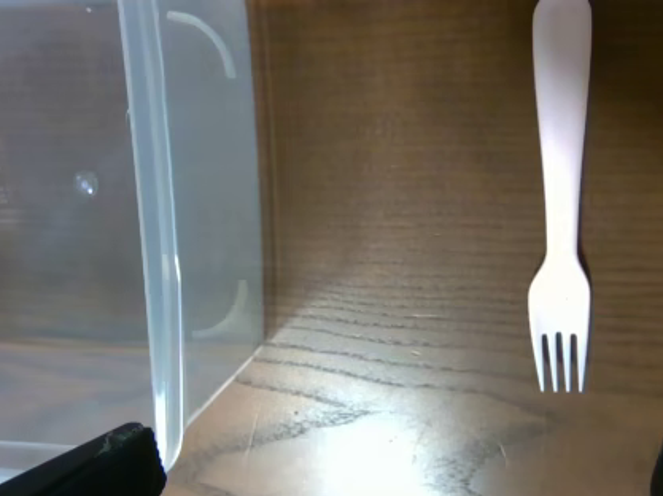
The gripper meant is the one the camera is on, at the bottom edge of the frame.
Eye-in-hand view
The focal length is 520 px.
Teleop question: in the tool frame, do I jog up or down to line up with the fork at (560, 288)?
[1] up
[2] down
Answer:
2
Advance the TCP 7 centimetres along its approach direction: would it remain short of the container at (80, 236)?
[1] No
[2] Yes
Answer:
2
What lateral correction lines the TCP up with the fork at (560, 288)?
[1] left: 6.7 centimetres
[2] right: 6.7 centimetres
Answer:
2
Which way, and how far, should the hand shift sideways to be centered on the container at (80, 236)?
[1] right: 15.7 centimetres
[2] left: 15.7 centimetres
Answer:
2
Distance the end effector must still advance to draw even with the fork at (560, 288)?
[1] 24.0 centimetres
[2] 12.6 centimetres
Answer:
2
